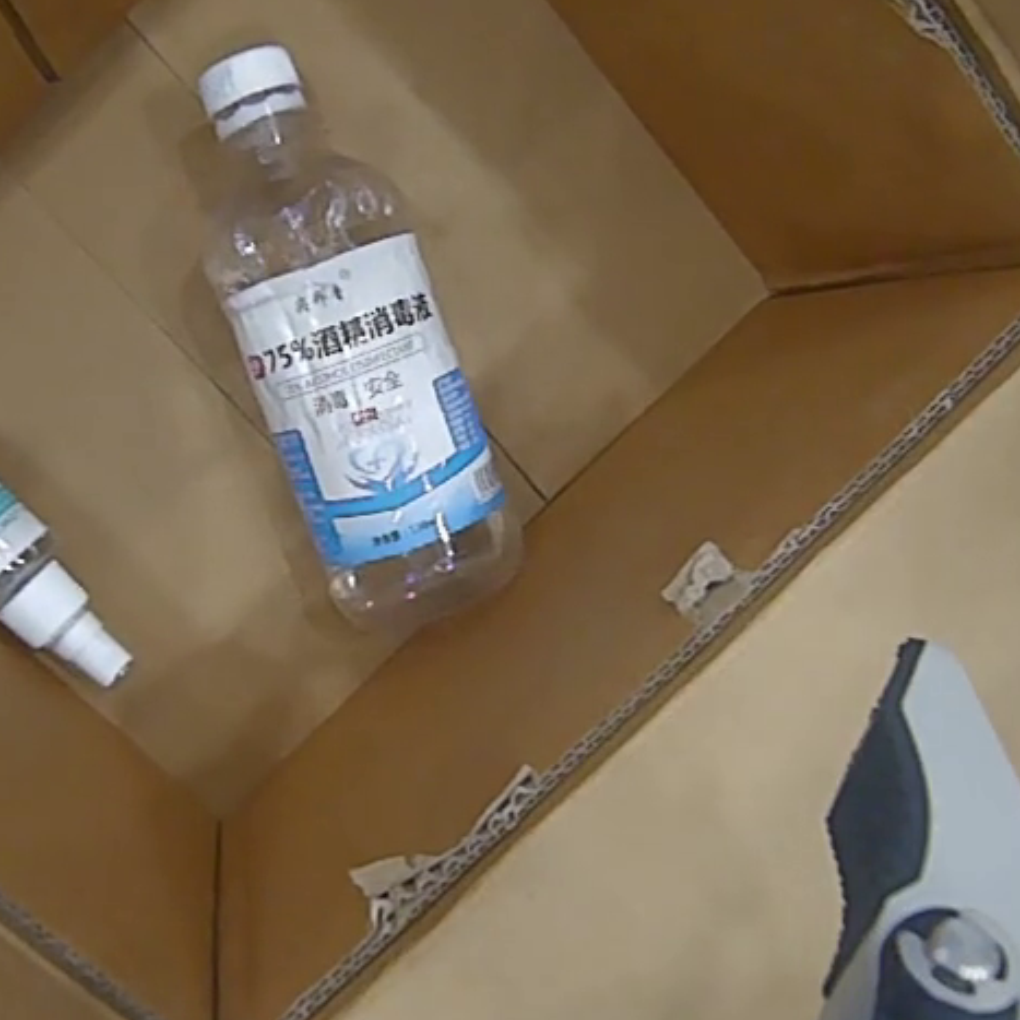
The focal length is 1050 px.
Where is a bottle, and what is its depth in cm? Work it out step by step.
Location: (315, 265)
Edge pixels: (234, 53), (447, 610)
Size in pixels = √((447 - 234)² + (610 - 53)²) = 596 px
Actual size ≈ 18.0 cm
Distance = focal length × actual size / size in pixels = 1050 × 18.0 / 596 = 31.7 cm
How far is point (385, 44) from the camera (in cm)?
35.2
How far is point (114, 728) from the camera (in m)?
0.380
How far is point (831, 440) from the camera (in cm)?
27.0
